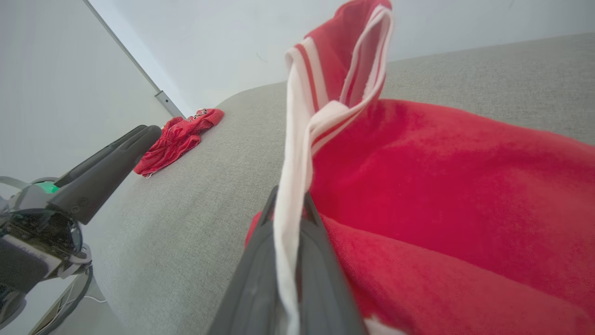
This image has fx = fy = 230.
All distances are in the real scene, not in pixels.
[request] Between the point at (48, 251) and the point at (221, 173), what's the distance? Tell me briefly.
[reply] I'd say 7.1 inches.
[request] Camera-to-point at (48, 251) range? Tell me briefly.
[reply] Its depth is about 4.9 inches.
[request] Depth to the point at (241, 103), please. Tell me briefly.
[reply] I'd estimate 18.3 inches.
[request] I need the actual distance from the point at (158, 71) to the point at (143, 176), not the on-screen one. Tell me briefly.
[reply] About 29.9 inches.
